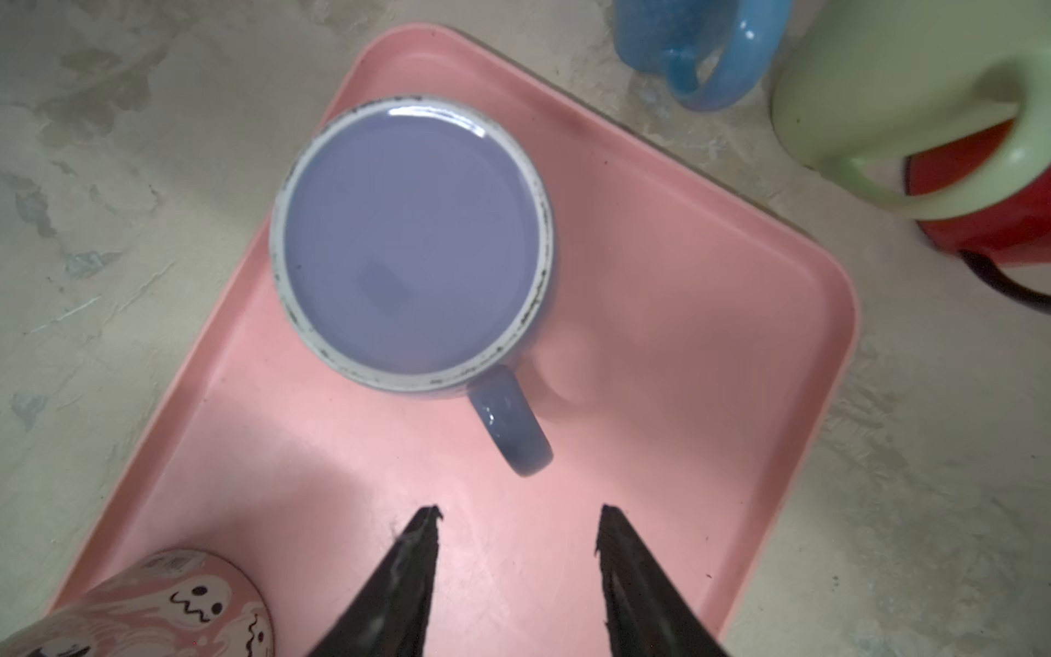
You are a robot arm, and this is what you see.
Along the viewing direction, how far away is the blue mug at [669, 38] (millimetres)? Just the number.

158

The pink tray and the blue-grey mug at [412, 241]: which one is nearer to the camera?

blue-grey mug

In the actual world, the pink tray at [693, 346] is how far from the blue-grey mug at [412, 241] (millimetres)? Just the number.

146

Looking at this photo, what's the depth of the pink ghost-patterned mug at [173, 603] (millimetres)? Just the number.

145

